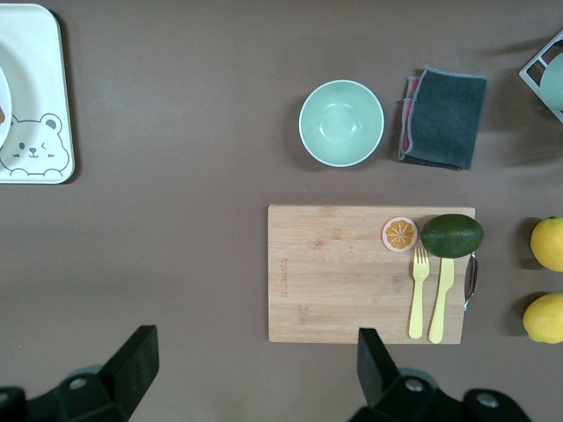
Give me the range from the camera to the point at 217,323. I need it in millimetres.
598 millimetres.
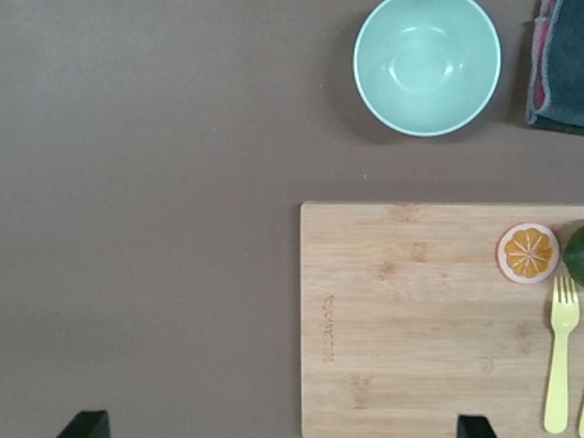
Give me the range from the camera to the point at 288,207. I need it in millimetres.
561 millimetres.
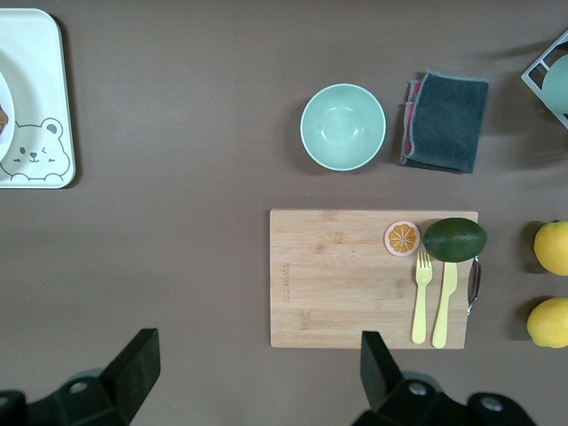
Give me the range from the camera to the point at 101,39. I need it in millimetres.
525 millimetres.
